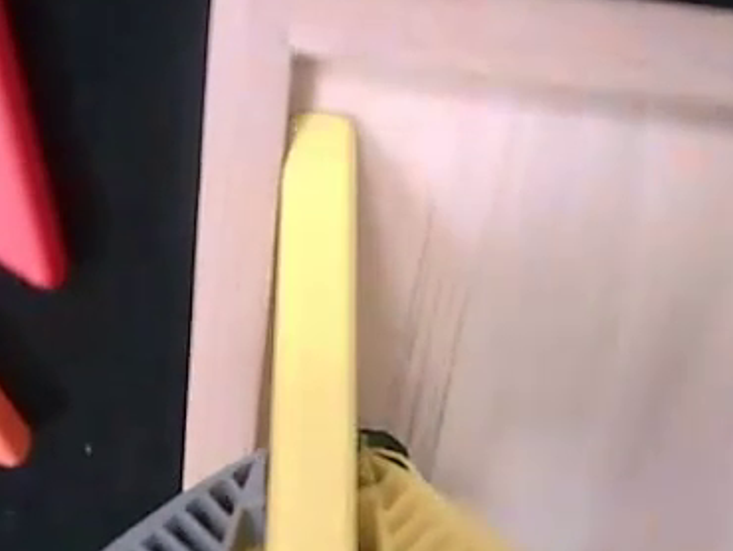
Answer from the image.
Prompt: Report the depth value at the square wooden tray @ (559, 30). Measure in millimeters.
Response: 109 mm

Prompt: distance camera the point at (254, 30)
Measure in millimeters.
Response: 107 mm

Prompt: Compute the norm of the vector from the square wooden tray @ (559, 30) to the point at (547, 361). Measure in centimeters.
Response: 4.4 cm

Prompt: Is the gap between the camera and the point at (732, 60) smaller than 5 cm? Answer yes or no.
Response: no

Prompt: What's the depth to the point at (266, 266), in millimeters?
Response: 117 mm

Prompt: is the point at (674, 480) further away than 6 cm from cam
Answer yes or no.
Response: yes

